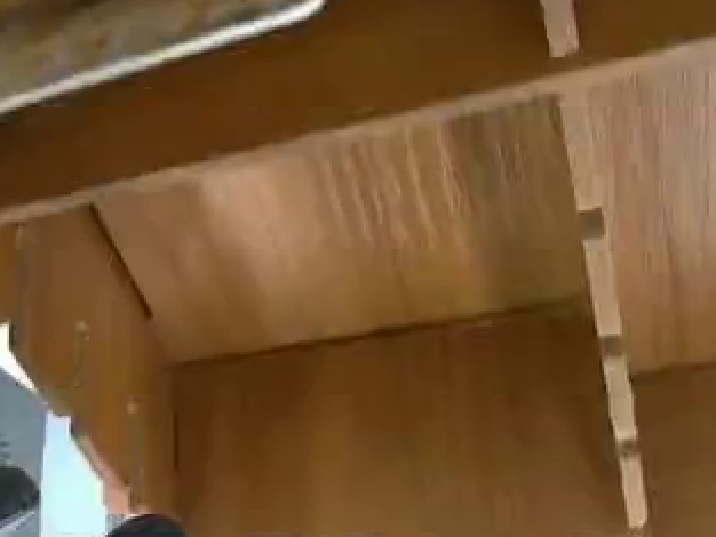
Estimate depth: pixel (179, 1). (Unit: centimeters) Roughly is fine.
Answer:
13
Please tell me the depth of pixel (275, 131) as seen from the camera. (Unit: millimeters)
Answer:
149
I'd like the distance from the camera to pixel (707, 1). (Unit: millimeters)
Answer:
140
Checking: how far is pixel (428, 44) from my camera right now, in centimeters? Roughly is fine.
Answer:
15
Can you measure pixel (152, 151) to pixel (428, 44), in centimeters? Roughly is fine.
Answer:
4
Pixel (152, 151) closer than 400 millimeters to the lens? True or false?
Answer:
true
